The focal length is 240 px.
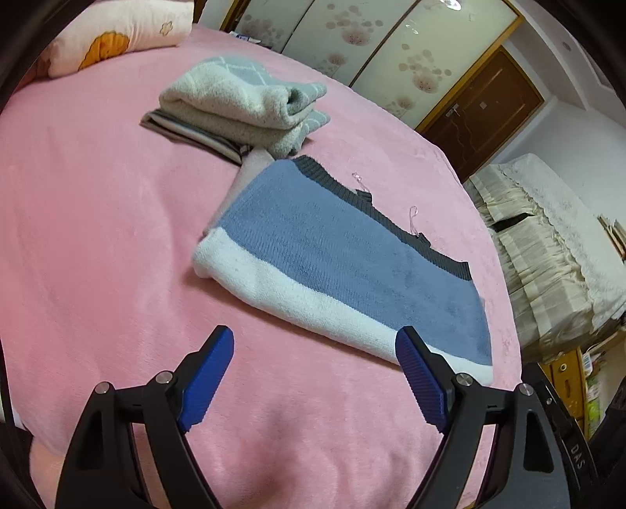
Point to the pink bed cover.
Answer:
(98, 235)

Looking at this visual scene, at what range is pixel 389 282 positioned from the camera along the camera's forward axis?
11.38 inches

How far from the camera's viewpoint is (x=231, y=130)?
28.7 centimetres

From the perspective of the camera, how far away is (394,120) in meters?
1.142

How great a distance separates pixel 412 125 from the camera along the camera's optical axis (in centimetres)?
179.3

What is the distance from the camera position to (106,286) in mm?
148

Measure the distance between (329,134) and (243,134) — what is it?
0.291 m

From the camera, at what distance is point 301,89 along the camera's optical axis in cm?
29.8

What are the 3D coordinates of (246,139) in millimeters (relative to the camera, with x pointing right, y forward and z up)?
(-92, 295, 176)

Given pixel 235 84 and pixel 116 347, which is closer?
pixel 116 347

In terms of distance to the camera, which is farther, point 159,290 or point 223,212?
point 223,212

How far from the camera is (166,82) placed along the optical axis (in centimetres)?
35.2

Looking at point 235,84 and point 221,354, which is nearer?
point 221,354

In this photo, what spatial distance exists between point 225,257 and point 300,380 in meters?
0.121

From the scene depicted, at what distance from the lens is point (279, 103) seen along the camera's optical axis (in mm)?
248

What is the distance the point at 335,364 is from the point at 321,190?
0.219 metres

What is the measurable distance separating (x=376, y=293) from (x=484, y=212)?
1616 mm

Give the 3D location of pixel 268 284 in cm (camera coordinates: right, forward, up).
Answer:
(-3.7, 20.4, -1.6)
